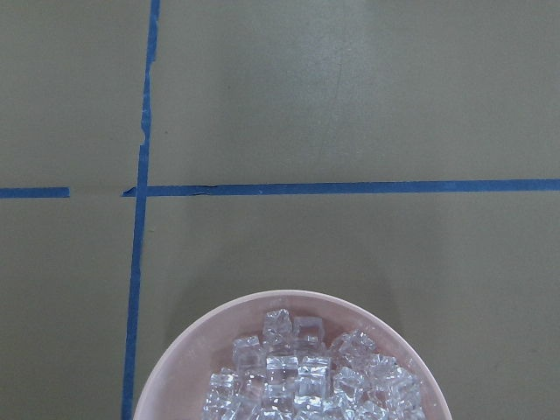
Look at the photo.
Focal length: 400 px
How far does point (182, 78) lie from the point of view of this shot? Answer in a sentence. Point (182, 78) has a depth from the camera of 40.1 cm.
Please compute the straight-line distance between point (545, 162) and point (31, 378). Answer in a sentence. The direct distance between point (545, 162) and point (31, 378) works out to 50.2 cm.
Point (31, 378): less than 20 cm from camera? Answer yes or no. no
